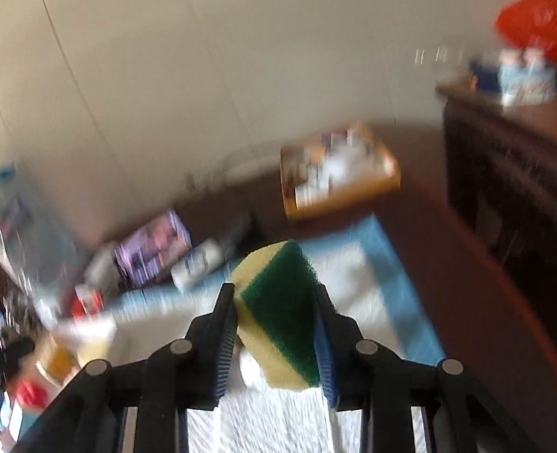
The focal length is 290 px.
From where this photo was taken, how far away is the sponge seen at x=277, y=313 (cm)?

Close to 11.3 centimeters.

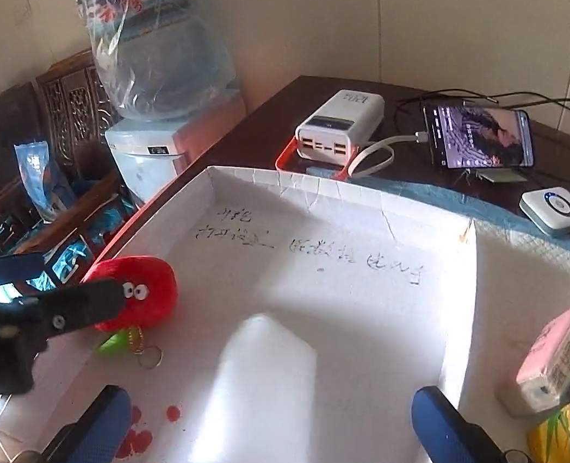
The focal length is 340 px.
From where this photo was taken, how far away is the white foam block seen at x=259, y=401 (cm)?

Close to 18.4 centimeters.

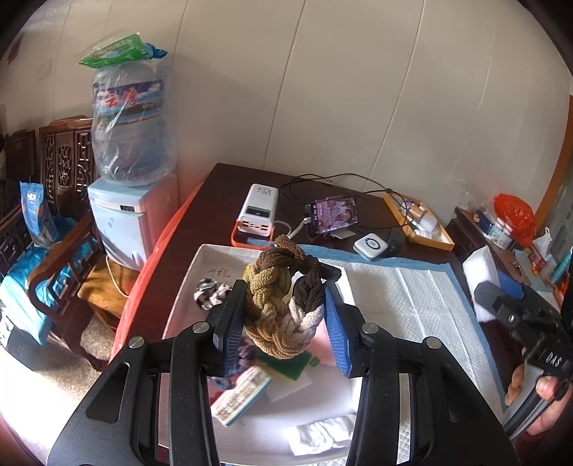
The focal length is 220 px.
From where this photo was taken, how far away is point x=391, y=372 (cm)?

Close to 5.1 centimeters.

